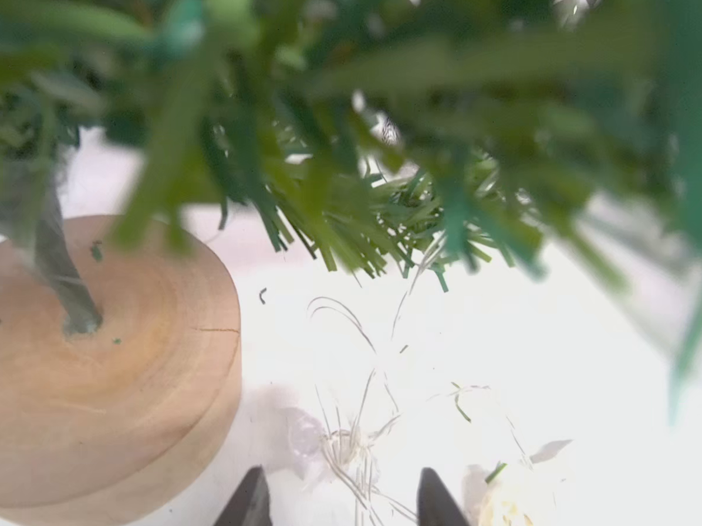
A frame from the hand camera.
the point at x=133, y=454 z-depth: 12.1 cm
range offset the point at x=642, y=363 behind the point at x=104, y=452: 14.6 cm
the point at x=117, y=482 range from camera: 11.7 cm
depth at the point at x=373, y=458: 18.7 cm
